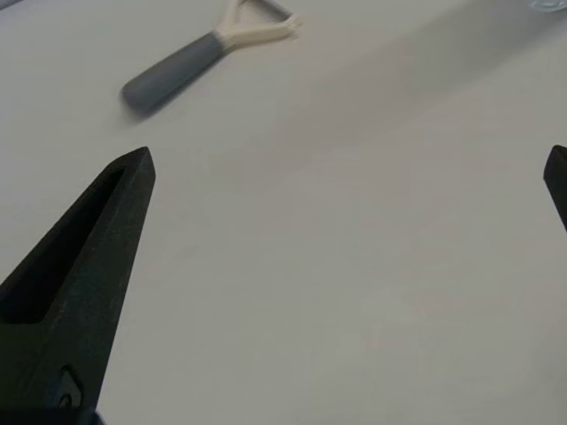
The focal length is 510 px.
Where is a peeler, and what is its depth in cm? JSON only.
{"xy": [152, 87], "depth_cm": 35.6}
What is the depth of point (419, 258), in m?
0.284
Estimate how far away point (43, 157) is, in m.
0.362
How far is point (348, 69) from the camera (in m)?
0.364
